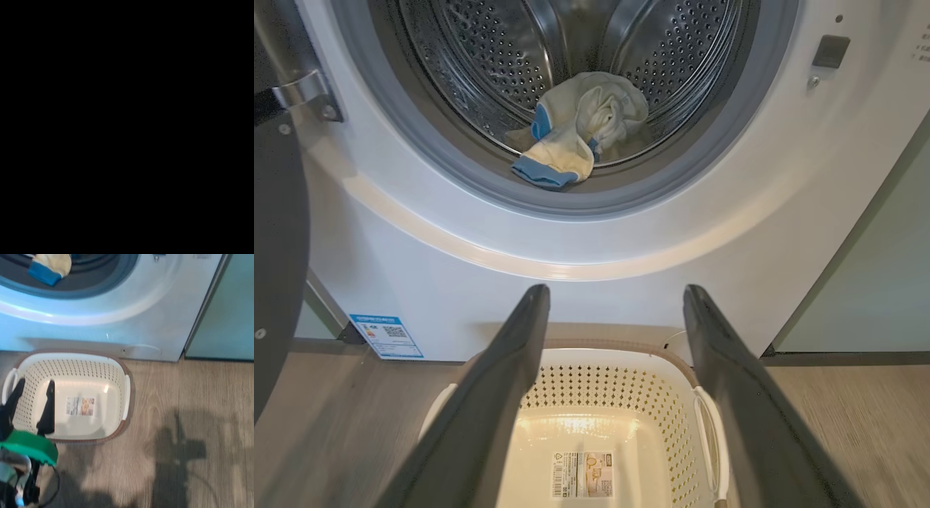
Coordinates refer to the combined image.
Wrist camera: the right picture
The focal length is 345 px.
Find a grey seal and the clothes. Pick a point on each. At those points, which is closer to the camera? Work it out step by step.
Grey seal: pixel (621, 204), depth ≈ 35.4 cm
Clothes: pixel (581, 133), depth ≈ 42.0 cm
Depths: 35.4 < 42.0
Answer: grey seal
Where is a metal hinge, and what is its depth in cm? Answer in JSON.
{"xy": [302, 99], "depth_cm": 25.0}
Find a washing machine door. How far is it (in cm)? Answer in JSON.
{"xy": [268, 233], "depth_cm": 23.8}
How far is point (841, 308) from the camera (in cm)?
45.6
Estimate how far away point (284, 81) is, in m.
0.23
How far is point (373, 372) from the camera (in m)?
0.55
